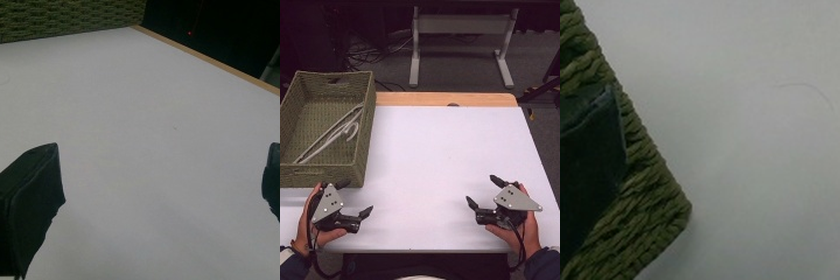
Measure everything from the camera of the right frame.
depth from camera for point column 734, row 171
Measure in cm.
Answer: Roughly 18.3 cm
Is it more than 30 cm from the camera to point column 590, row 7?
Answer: Yep
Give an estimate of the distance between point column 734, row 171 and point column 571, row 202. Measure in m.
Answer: Roughly 0.112 m
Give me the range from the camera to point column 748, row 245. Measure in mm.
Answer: Roughly 154 mm
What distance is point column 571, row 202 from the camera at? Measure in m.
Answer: Roughly 0.078 m
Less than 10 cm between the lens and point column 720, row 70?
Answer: Nope
